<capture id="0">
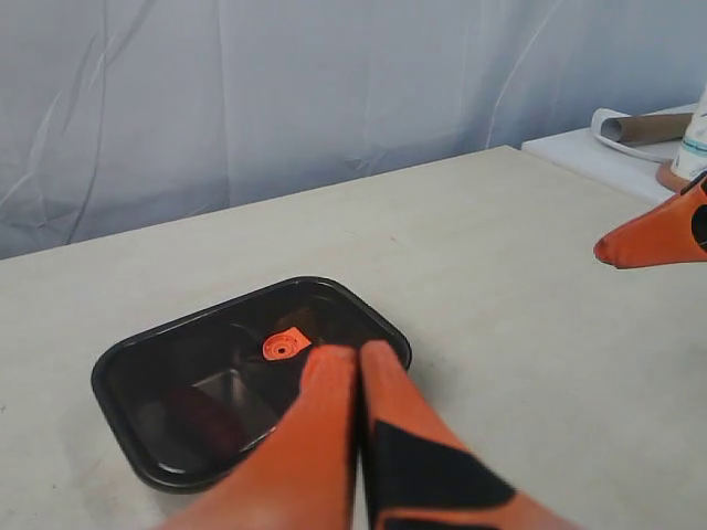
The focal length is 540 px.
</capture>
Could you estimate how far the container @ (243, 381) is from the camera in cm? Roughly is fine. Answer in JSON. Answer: {"value_cm": 49}
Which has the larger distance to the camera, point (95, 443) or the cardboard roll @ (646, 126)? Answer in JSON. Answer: {"value": "cardboard roll @ (646, 126)"}
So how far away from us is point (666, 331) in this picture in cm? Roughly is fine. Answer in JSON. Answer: {"value_cm": 61}
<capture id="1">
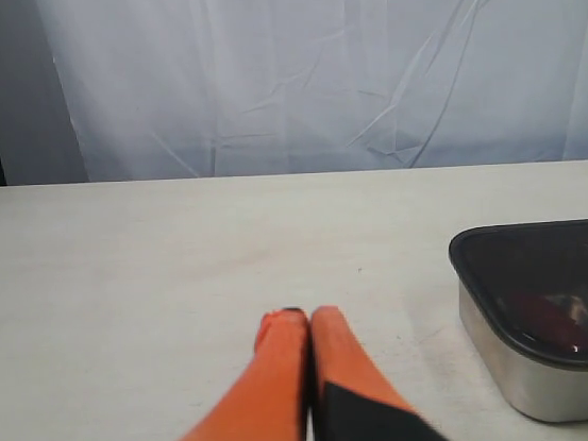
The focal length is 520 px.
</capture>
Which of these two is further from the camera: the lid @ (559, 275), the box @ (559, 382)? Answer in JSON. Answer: {"value": "lid"}
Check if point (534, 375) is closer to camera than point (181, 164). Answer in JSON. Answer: {"value": true}
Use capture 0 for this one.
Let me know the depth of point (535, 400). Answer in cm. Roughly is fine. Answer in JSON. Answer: {"value_cm": 50}
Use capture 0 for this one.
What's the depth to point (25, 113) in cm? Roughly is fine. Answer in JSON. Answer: {"value_cm": 62}
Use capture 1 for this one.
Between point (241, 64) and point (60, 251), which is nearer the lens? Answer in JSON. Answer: {"value": "point (60, 251)"}
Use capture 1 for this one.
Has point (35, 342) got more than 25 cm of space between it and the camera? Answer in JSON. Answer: {"value": true}
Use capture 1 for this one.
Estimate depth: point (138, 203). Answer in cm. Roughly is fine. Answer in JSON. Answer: {"value_cm": 64}
